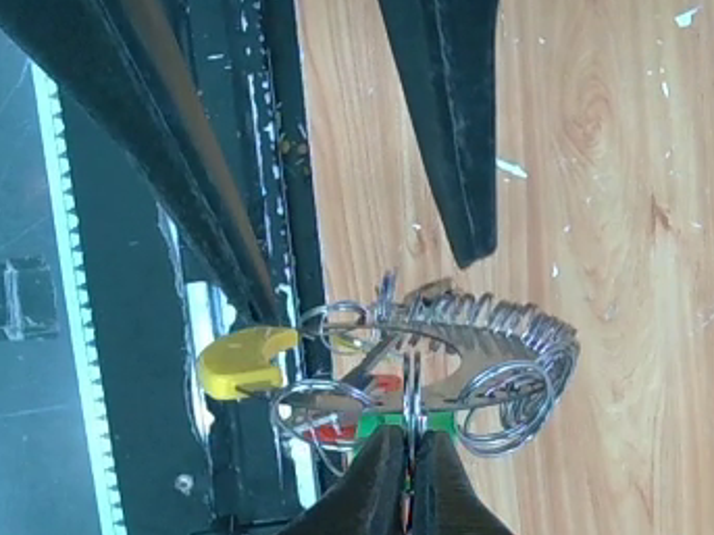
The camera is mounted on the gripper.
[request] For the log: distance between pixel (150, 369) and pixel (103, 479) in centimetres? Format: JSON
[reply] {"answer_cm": 7.3}
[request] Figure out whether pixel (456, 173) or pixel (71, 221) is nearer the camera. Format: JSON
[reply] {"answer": "pixel (456, 173)"}
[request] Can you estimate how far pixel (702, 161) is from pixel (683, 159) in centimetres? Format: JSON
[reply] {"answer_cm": 1.2}
